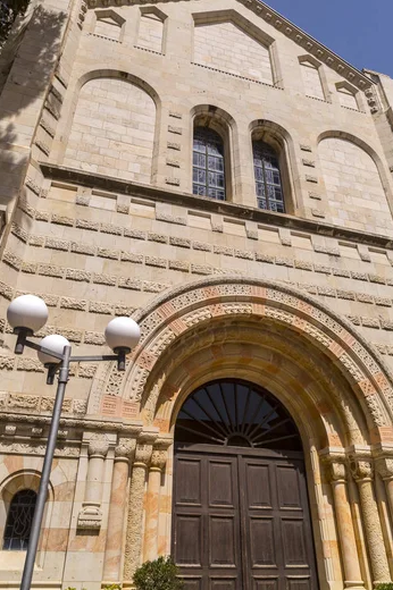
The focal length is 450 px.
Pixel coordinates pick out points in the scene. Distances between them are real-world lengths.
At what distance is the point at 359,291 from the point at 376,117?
7287 mm

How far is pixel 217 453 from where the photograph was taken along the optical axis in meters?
8.66

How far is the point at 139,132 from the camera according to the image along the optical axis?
10712mm

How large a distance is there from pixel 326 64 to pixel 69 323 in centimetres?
1309

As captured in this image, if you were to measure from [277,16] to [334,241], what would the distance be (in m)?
9.50

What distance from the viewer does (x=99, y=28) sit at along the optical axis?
12.4 m

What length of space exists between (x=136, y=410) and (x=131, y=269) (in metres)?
2.59

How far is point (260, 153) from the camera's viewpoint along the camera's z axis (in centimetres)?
1236

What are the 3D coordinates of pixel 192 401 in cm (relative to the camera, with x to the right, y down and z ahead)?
(-8, 210, 906)

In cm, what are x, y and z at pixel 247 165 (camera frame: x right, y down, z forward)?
(126, -325, 1117)

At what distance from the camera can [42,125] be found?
9.38 m

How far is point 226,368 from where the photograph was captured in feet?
30.3

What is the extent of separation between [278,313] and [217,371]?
5.54 feet

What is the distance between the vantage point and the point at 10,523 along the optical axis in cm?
625

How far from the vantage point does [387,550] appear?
780 cm

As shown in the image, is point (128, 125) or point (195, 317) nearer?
point (195, 317)

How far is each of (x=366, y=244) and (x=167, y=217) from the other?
4901 mm

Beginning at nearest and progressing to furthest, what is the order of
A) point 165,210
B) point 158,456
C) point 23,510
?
point 23,510, point 158,456, point 165,210

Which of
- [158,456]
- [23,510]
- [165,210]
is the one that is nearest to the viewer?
[23,510]

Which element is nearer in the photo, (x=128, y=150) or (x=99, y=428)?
(x=99, y=428)

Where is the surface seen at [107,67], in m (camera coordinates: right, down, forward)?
(-2.29, -5.84, 11.33)

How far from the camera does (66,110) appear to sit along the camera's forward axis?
33.3ft

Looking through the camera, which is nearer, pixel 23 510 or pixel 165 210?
pixel 23 510
